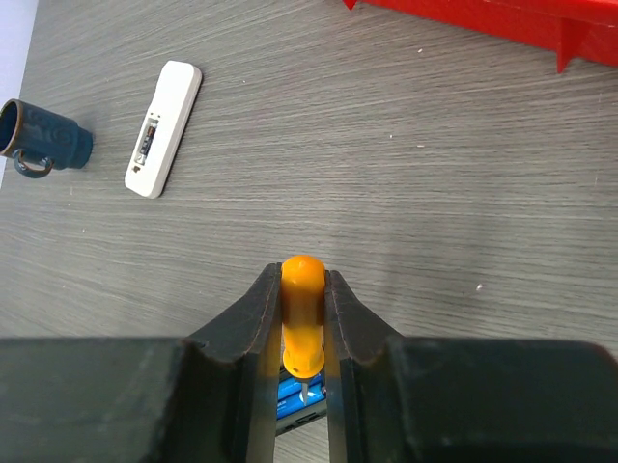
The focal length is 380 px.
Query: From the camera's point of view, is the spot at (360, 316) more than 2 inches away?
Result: Yes
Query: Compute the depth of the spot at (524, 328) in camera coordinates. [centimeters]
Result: ~19 centimeters
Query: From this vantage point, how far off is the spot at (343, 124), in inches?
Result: ~10 inches
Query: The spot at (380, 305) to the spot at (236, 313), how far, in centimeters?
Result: ~15 centimeters
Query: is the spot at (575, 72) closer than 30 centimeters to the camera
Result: Yes
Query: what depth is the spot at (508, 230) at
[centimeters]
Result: ~20 centimeters
